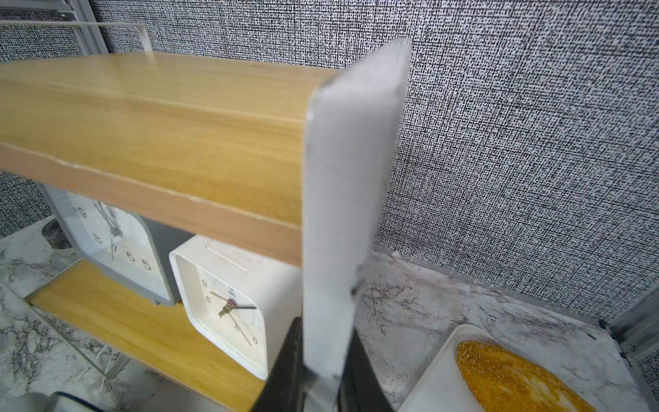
**If the white tray at (440, 392) were slid sideways to the nearer side edge of the photo, which edge would it reach, left or right?**
right

**If this photo were flipped top-to-bottom, on which side of centre would the white tray at (440, 392) be: right or left?**
right

